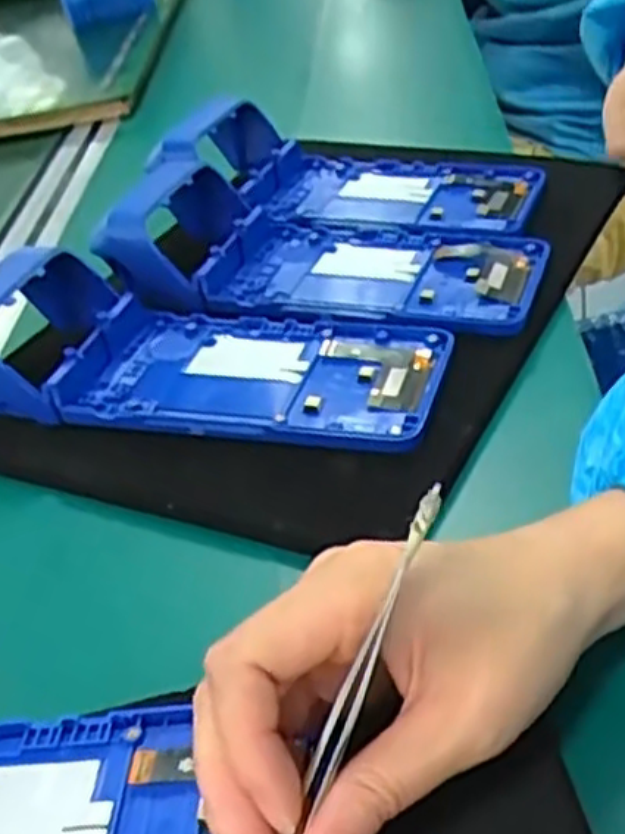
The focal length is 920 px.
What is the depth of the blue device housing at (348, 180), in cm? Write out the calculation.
Edges: (164, 137), (527, 221)
Physical span ≈ 21.1 cm
Apparent span = sqrt((527 - 164)^2 + (221 - 137)^2) = 373 px
Depth = focal length * physical span / apparent span = 920 * 21.1 / 373 = 52.0 cm
